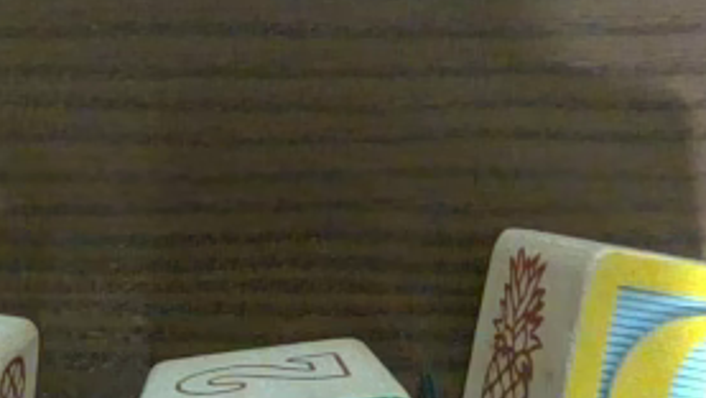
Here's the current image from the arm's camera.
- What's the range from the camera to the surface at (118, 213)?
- Looks like 4.3 inches.
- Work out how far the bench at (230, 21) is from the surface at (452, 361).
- About 2.2 inches, straight-line.
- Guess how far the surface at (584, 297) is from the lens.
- Maybe 3.5 inches.
